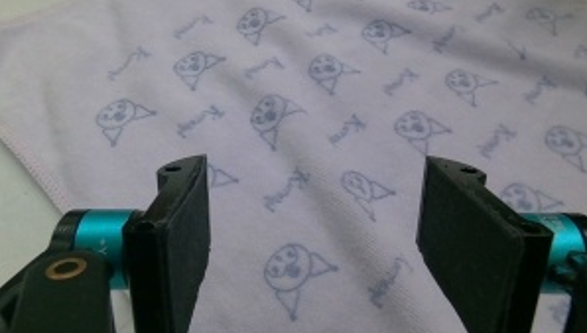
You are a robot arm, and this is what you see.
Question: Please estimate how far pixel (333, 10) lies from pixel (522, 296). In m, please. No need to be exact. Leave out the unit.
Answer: 0.25

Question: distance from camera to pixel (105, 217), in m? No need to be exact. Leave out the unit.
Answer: 0.08

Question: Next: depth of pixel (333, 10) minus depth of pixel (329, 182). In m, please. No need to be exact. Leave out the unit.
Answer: 0.08

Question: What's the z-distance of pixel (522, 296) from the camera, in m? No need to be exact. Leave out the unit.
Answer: 0.07

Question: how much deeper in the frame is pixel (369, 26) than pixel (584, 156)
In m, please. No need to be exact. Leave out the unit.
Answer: 0.05

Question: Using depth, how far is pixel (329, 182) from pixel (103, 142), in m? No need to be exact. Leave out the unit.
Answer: 0.11

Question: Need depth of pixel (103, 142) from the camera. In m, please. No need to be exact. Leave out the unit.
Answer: 0.21

